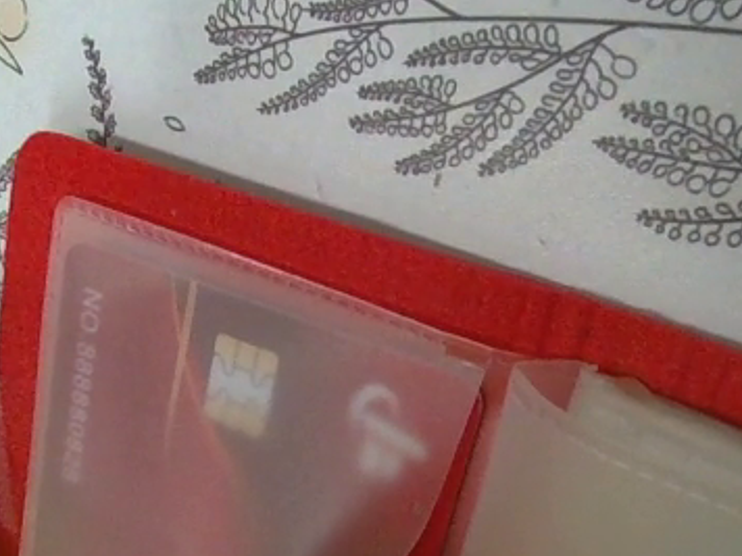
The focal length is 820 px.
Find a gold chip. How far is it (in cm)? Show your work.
Pixel: (242, 377)
Opposite edges: (232, 429), (249, 343)
Size in pixels = √((249 − 232)² + (429 − 343)²) = 88 px
Actual size ≈ 1.1 cm
Distance from the camera = focal length × actual size ÷ size in pixels = 820 × 1.1 ÷ 88 = 10.3 cm
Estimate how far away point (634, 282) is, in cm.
7.7
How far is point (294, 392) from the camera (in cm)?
9.2
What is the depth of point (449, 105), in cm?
8.3
